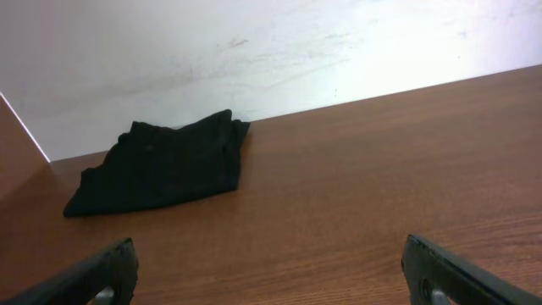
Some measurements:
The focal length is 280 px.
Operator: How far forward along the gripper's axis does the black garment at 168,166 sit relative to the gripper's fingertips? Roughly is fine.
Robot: About 36 cm.
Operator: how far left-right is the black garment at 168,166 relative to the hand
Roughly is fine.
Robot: 18 cm to the left.
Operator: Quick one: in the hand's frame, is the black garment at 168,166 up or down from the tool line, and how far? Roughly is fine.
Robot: 16 cm down.
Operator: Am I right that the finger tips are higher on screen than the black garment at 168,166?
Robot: No.
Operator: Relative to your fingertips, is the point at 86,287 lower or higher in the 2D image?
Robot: Lower.
